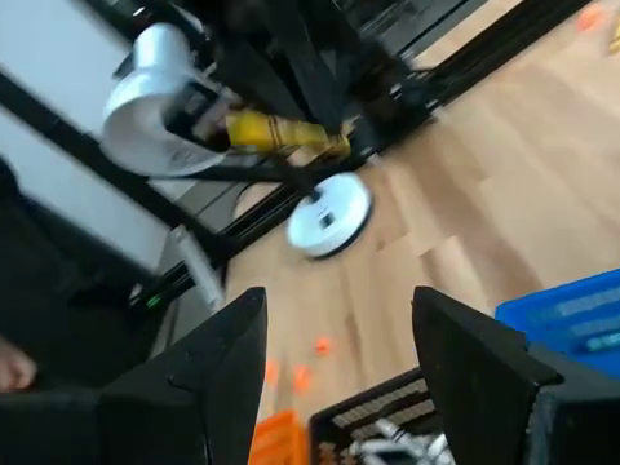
Q1. left shift needed to align gripper with the black basket seen at column 397, row 401? Answer yes or no.
A1. No.

Q2. Quick one: in the hand's frame, is the black basket seen at column 397, row 401 up or down from the tool line, and how far?
A2. Down by 7.1 inches.

Q3. How far in front of the end effector tip, along its axis, is the black basket seen at column 397, row 401?
A3. Approximately 6.4 inches.

